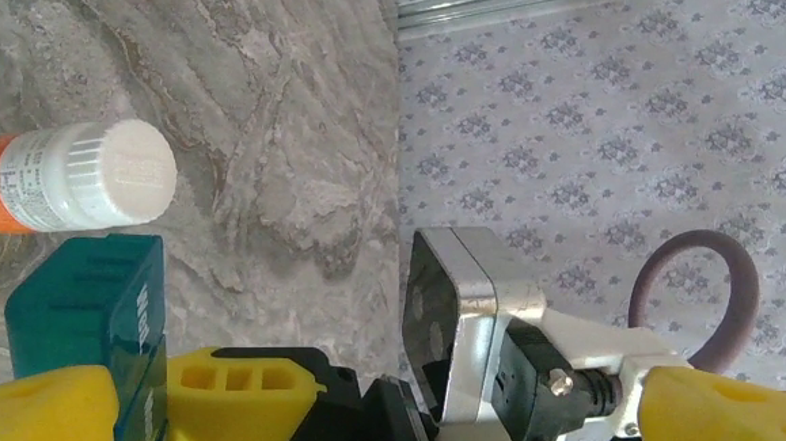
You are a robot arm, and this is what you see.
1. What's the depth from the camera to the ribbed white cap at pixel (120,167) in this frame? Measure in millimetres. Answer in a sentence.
The z-distance from the camera to the ribbed white cap at pixel (120,167) is 198 millimetres.
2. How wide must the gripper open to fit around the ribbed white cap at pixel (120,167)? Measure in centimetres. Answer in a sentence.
The estimated width of the ribbed white cap at pixel (120,167) is 4.2 centimetres.
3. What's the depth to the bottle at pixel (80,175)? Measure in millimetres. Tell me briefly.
The depth of the bottle at pixel (80,175) is 192 millimetres.
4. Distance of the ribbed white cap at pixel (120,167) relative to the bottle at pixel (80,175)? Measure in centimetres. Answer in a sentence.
The vector from the bottle at pixel (80,175) to the ribbed white cap at pixel (120,167) has a length of 1.4 centimetres.
